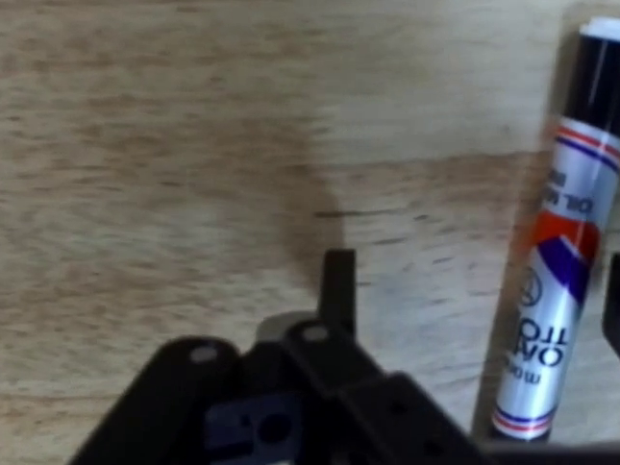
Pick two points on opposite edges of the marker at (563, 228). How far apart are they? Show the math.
Actual size ≈ 1.5 cm
Edge pixels: (536, 221), (601, 238)
Size in pixels = √((601 - 536)² + (238 - 221)²) = 67 px
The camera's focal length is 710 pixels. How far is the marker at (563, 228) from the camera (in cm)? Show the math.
Distance = focal length × actual size / size in pixels = 710 × 1.5 / 67 = 15.9 cm
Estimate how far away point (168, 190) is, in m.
0.17
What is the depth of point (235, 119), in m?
0.16
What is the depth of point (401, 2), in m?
0.16
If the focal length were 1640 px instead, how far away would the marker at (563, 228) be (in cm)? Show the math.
Distance = focal length × actual size / size in pixels = 1640 × 1.5 / 67 = 36.7 cm
